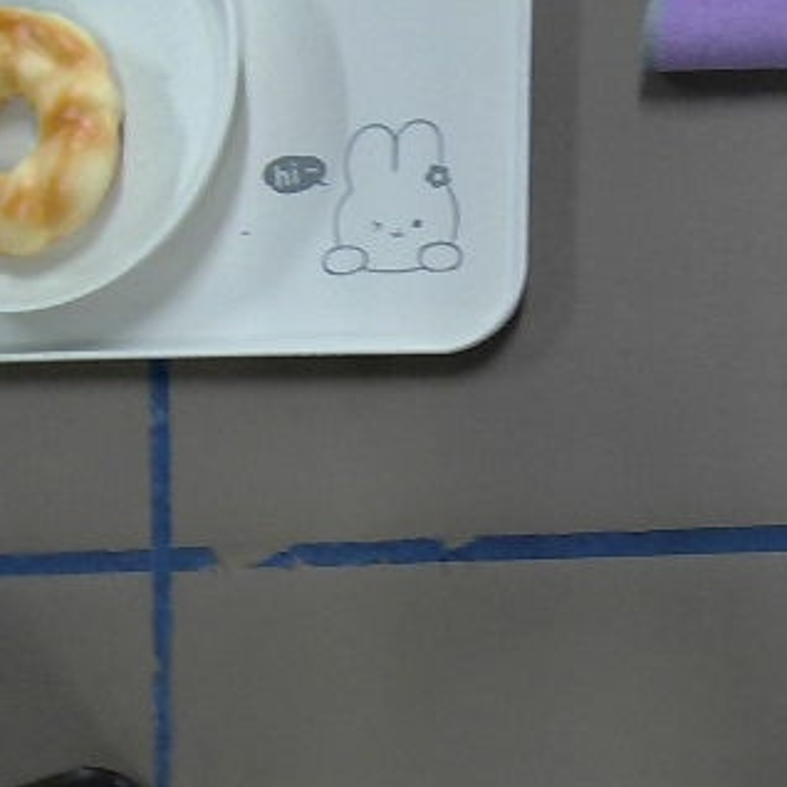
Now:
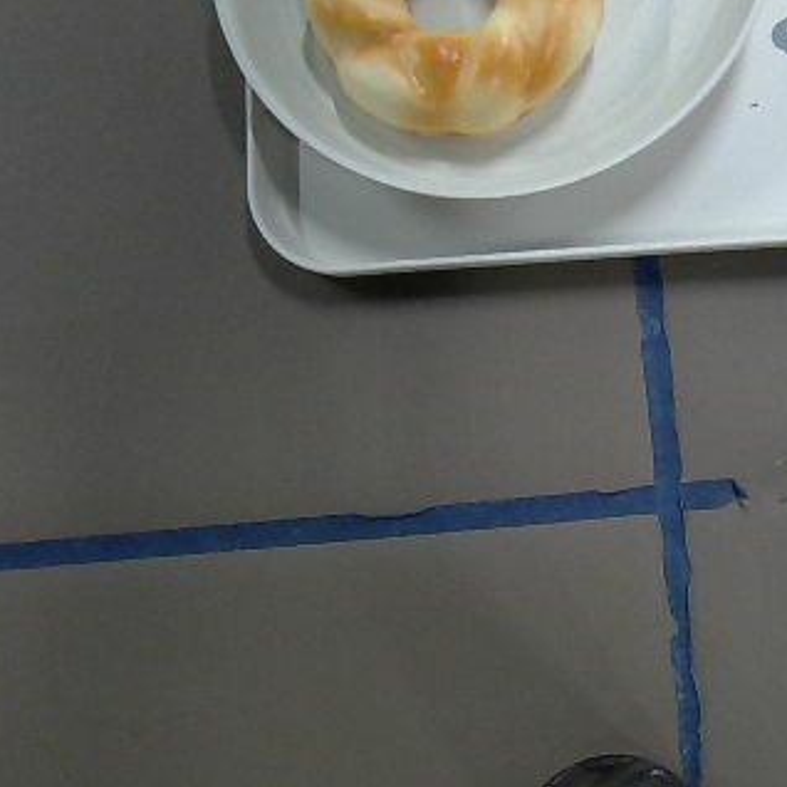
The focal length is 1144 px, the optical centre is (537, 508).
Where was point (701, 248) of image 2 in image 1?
[183, 356]
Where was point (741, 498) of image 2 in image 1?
[213, 564]
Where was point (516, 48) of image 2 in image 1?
[32, 187]
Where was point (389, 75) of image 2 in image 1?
out of view
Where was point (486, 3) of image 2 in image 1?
[43, 144]
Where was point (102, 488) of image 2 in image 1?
out of view
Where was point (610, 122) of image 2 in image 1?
[128, 246]
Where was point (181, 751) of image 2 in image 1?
out of view
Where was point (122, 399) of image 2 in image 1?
out of view
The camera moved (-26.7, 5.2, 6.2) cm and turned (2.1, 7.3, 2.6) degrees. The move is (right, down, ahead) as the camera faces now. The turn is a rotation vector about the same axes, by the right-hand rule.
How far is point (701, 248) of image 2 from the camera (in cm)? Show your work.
In image 1: (183, 356)
Lens distortion: small
Without the rotation = (183, 356) rotated by (-2.1, -7.3, -2.6) degrees = (12, 412)
Disparity in x = 12 - 701 = -689 px
Pixels from centre = 12 - 537 = -525 px
Depth = (focal length · move right - pixels from centre · move ahead) / disparity = (1144 · (-26.7) - (-525) · 6.2) / (-689) = (-30544.8 - (-3255)) / (-689) = -27289.8 / (-689) = 39.6 cm
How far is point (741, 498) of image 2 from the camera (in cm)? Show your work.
In image 1: (213, 564)
Lens distortion: small
Without the rotation = (213, 564) rotated by (-2.1, -7.3, -2.6) degrees = (52, 629)
Disparity in x = 52 - 741 = -689 px
Pixels from centre = 52 - 537 = -485 px
Depth = (focal length · move right - pixels from centre · move ahead) / disparity = (1144 · (-26.7) - (-485) · 6.2) / (-689) = (-30544.8 - (-3007)) / (-689) = -27537.8 / (-689) = 40.0 cm
